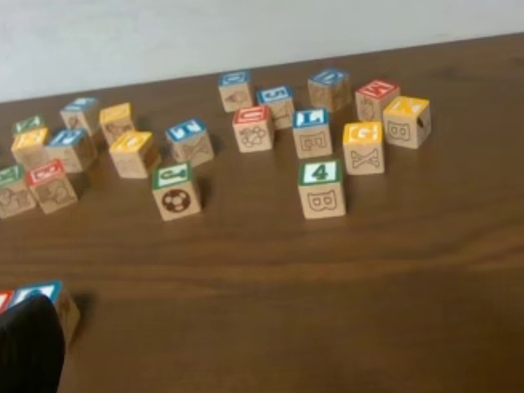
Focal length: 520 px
fingertips to the block near 322,199 under 40 centimeters? Answer in JSON.
Answer: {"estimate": true}
